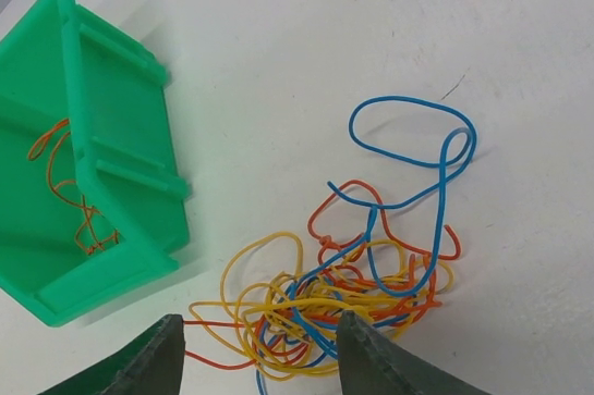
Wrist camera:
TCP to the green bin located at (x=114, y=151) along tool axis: 12.5 cm
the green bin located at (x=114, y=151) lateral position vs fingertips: 7.9 cm left
